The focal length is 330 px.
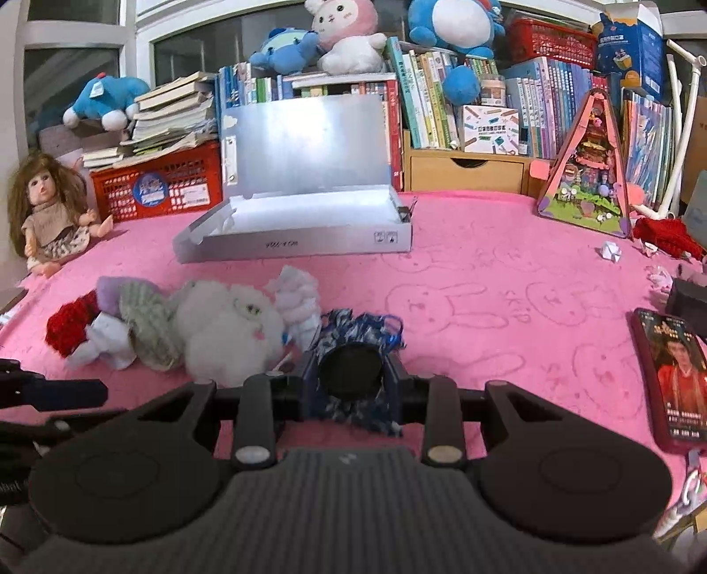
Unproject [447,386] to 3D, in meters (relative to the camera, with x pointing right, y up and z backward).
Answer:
(0.027, -0.030, -0.087)

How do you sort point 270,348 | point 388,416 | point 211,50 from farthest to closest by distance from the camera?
point 211,50, point 270,348, point 388,416

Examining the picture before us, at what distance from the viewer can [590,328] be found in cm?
23.5

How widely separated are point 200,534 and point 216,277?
34.9 cm

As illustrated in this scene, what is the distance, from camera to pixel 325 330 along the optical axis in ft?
0.73

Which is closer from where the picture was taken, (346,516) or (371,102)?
(346,516)

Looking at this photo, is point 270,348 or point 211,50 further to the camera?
point 211,50

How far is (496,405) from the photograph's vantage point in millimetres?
73

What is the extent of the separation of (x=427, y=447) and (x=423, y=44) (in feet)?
2.39

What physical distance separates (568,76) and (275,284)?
0.74 metres

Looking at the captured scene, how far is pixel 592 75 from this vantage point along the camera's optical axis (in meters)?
0.48

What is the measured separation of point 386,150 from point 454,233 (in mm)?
251

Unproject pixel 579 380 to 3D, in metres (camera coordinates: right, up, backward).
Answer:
(0.164, -0.072, -0.186)

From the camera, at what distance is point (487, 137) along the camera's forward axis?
1.849 ft

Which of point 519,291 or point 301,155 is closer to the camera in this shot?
point 519,291

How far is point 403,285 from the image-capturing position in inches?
12.65

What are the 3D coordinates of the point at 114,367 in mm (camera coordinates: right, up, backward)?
(-193, -70, -212)

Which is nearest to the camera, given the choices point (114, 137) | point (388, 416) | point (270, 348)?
point (388, 416)

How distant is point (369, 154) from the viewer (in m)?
0.60

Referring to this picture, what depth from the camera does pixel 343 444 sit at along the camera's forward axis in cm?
16.6

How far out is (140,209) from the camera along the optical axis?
0.65m

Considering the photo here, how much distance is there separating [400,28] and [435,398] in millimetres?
912

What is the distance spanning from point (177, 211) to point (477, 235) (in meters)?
0.61
